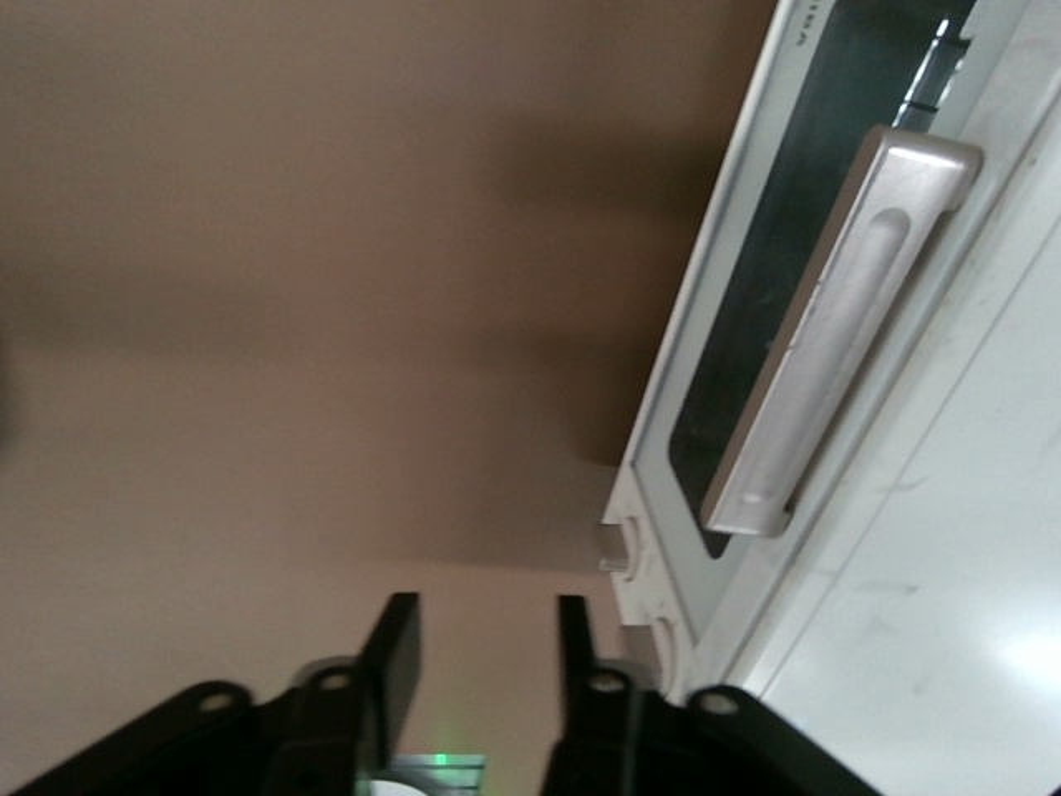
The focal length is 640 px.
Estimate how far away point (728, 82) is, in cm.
32.2
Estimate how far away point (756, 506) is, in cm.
21.4
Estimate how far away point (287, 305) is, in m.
0.357
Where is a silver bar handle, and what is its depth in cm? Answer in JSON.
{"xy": [907, 178], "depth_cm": 16.0}
